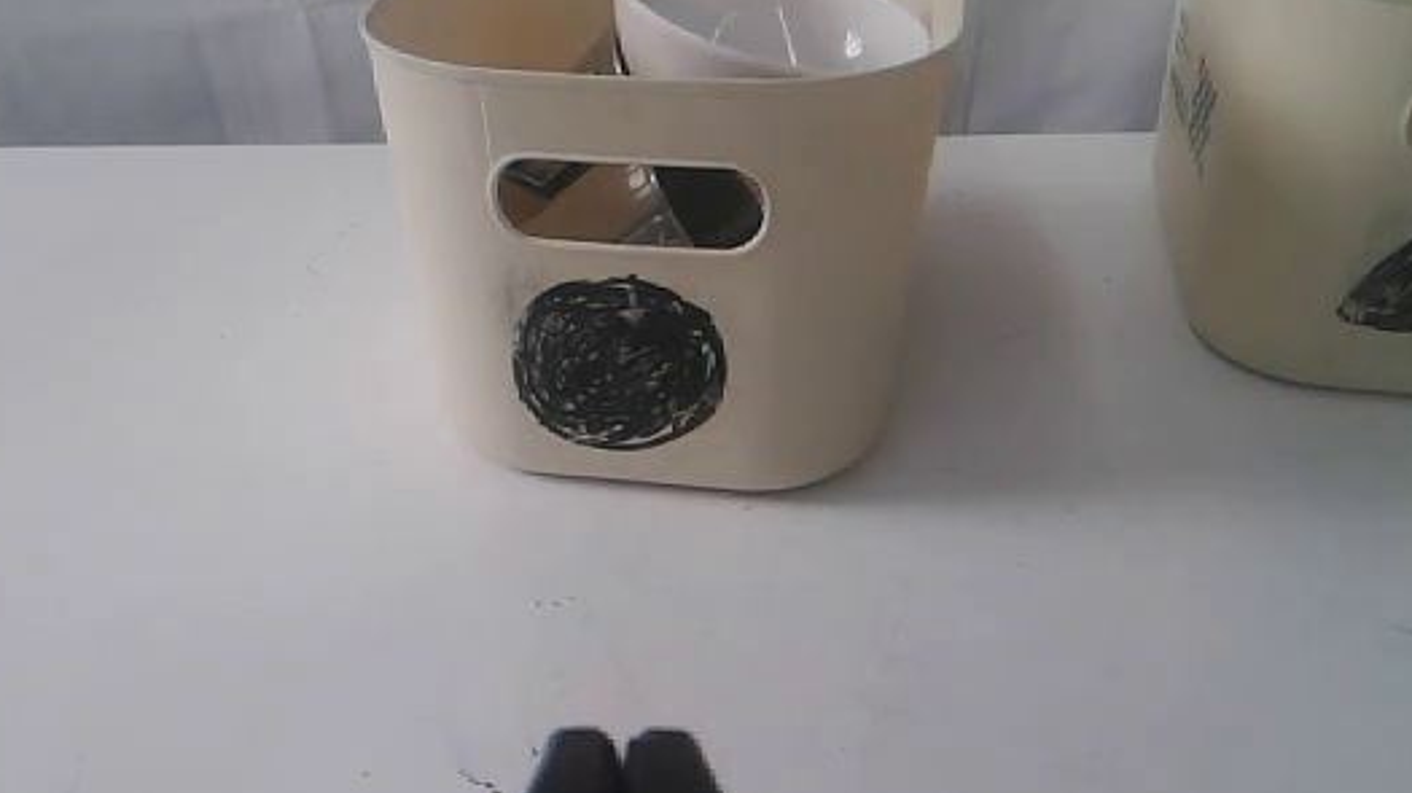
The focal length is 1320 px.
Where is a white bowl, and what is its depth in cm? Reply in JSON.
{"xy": [706, 9], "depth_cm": 48.0}
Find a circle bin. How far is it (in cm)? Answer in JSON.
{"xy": [743, 364], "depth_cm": 40.0}
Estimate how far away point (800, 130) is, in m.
0.35
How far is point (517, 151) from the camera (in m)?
0.36
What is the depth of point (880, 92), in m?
0.35
